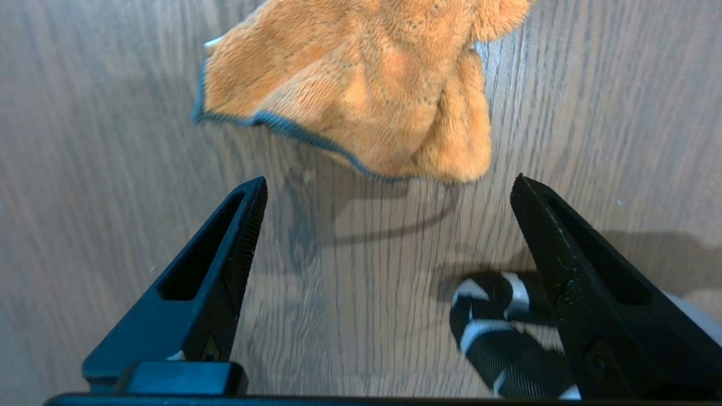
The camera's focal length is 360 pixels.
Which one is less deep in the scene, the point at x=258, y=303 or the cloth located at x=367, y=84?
That's the cloth located at x=367, y=84.
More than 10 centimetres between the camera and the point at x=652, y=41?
yes
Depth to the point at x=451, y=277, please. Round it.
Looks like 28 centimetres.
